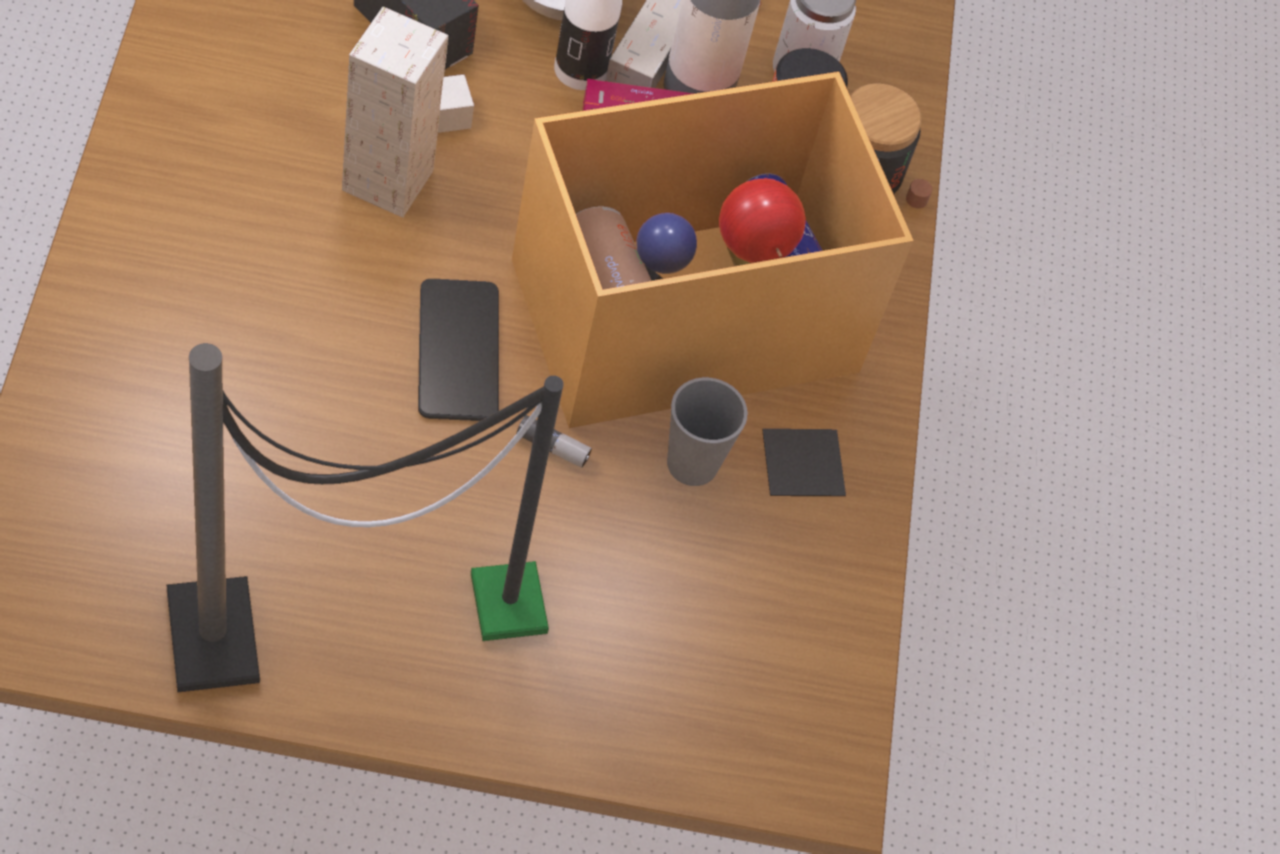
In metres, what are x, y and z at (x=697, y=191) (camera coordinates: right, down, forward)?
(0.056, -0.231, 2.300)

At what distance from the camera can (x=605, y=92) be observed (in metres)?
2.40

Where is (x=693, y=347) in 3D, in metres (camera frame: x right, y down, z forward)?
(0.049, -0.073, 2.161)

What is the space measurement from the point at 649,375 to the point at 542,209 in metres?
0.18

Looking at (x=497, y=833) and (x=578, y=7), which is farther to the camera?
(x=497, y=833)

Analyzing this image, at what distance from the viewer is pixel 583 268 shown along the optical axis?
2064mm

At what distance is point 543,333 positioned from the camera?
2.25 m

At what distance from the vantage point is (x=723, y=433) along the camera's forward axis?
2.19 m

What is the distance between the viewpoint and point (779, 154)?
228.9 centimetres

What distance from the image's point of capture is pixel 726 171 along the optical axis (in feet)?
7.50

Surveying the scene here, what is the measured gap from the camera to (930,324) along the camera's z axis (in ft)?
10.57

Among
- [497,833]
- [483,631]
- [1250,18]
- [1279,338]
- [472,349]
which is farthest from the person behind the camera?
[1250,18]

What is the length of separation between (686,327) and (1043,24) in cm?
161.8

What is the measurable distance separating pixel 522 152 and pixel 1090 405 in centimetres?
111.6

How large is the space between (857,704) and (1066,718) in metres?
0.90

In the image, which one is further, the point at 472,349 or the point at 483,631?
the point at 472,349

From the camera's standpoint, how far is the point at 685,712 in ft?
6.83
